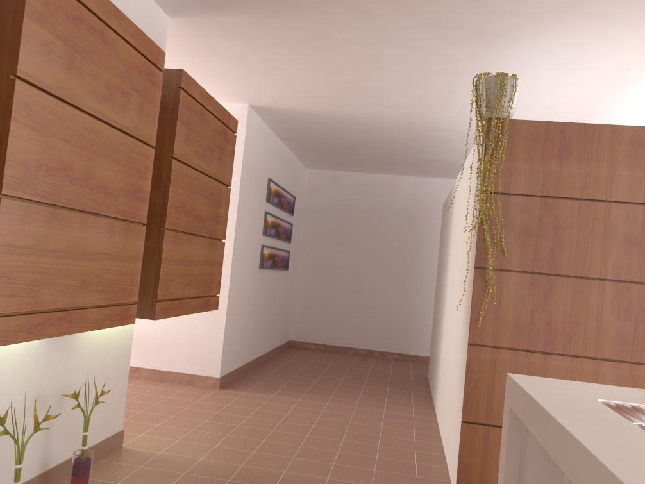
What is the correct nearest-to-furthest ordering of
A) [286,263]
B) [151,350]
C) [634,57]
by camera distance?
[634,57] < [151,350] < [286,263]

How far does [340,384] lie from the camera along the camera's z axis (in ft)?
18.5

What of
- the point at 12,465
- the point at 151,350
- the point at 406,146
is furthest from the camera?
the point at 406,146

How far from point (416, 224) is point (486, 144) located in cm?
473

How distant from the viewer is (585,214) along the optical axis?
2.92 m

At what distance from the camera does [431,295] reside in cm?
762

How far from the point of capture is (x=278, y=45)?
3611mm

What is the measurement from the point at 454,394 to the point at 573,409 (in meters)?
1.91

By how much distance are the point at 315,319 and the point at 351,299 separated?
58 cm

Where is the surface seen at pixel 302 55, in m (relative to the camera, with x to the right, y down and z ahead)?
(-0.13, -1.23, 3.74)

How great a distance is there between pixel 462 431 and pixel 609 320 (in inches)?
36.7

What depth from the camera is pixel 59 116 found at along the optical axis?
1816 millimetres

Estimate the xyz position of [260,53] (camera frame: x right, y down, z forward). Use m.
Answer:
(-0.41, -1.25, 3.77)

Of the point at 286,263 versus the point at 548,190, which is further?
the point at 286,263

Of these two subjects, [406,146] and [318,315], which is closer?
[406,146]

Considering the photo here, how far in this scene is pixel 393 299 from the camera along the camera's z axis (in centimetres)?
769

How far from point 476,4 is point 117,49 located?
5.75 ft

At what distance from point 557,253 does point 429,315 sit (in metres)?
4.78

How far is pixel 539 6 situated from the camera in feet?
9.15

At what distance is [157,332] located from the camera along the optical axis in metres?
5.01

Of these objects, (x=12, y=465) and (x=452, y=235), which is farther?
(x=452, y=235)

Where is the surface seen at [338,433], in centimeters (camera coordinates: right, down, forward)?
(11, 132, 393)

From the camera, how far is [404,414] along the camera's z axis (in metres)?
4.65
